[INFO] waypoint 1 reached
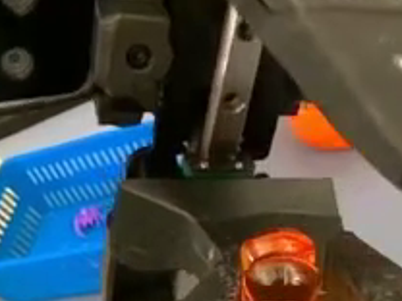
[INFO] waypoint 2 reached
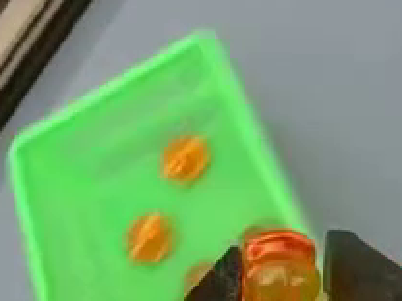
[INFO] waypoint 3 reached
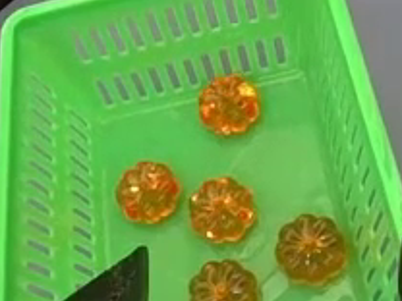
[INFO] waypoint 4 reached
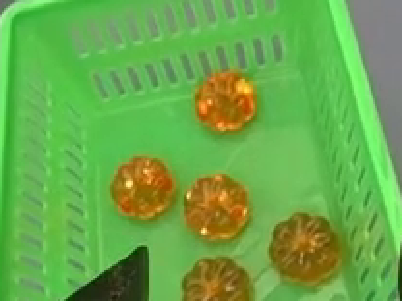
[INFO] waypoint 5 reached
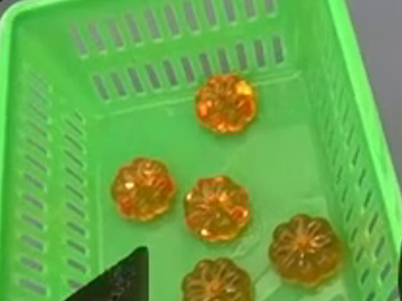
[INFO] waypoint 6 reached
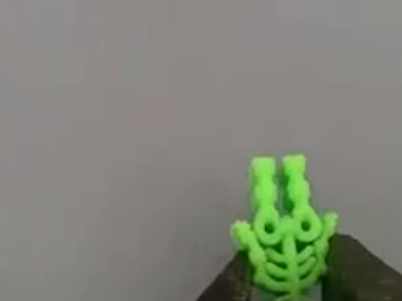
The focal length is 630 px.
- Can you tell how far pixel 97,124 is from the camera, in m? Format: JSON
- {"result_m": 0.129}
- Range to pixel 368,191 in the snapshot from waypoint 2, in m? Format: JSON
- {"result_m": 0.290}
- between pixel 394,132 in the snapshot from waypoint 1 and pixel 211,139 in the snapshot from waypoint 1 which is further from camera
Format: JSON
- {"result": "pixel 211,139 in the snapshot from waypoint 1"}
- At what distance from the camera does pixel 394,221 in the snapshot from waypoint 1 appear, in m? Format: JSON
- {"result_m": 0.363}
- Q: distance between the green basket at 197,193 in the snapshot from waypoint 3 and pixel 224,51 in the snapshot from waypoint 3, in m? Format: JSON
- {"result_m": 0.056}
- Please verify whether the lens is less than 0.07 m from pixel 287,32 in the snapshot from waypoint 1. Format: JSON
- {"result": false}
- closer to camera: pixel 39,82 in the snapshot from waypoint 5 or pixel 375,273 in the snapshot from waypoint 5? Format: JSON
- {"result": "pixel 375,273 in the snapshot from waypoint 5"}
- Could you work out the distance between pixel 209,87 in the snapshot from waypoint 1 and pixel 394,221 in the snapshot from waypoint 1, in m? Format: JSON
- {"result_m": 0.235}
